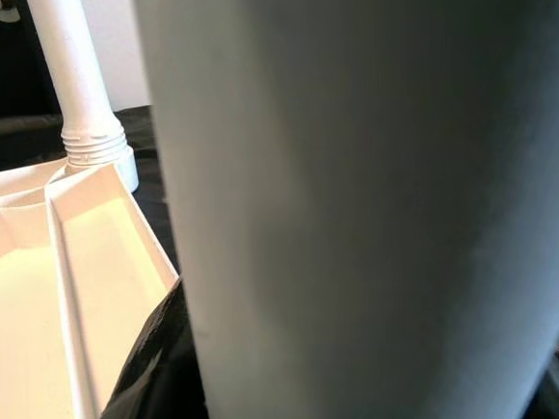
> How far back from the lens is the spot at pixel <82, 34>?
14.8 in
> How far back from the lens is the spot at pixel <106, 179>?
13.9 in
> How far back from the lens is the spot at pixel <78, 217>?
13.3 in
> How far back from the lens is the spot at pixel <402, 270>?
2.0 in
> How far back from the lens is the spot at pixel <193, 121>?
1.9 in
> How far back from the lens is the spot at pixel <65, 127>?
15.3 in
